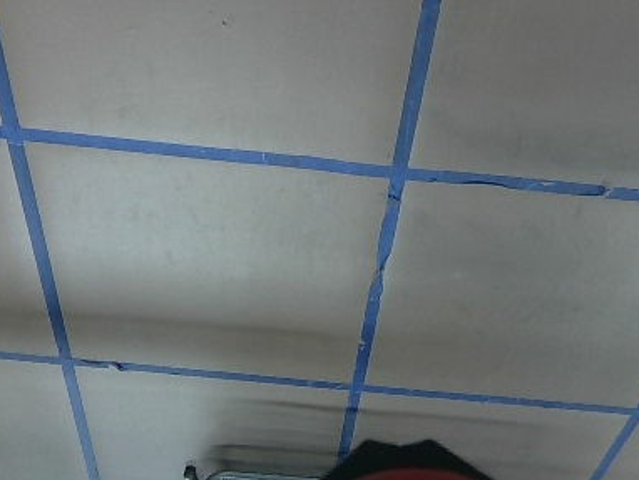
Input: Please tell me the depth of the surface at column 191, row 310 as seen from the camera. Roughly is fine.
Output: Approx. 59 cm
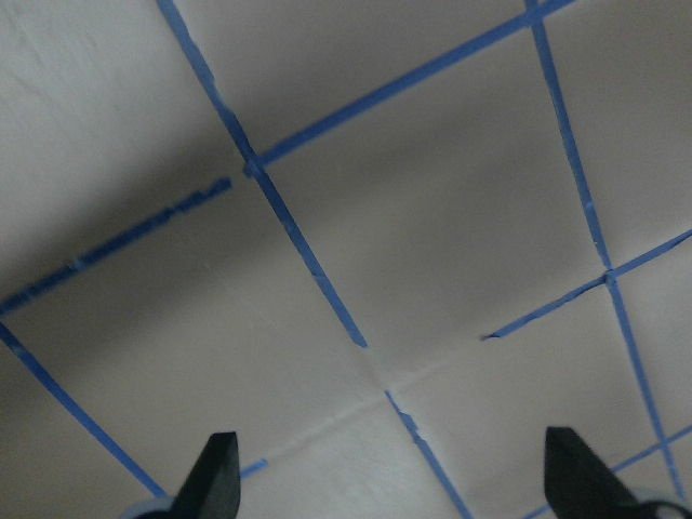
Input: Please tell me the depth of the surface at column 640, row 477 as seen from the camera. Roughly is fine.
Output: Approx. 56 cm
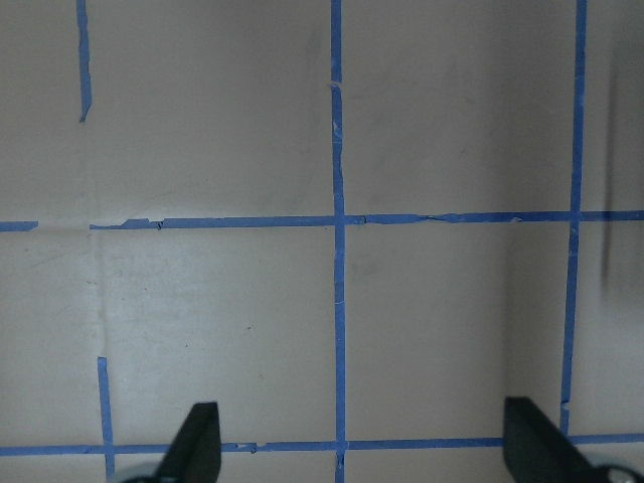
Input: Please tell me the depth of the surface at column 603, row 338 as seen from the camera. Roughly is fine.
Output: Approx. 48 cm
